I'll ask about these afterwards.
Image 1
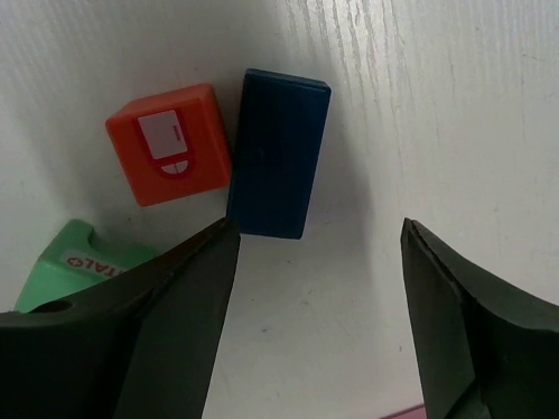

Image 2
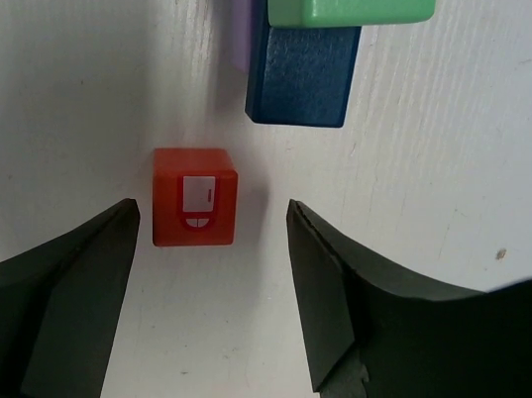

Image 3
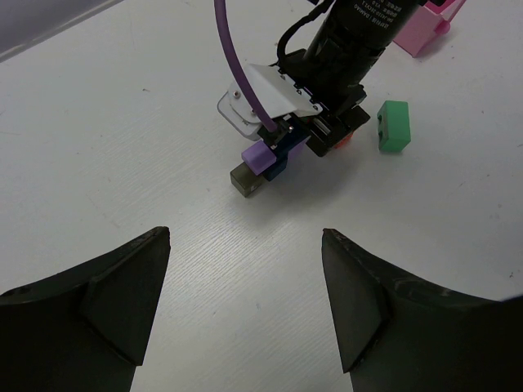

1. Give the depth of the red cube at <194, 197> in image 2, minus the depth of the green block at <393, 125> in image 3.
-0.269 m
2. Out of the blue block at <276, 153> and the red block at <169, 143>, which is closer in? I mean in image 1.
the red block
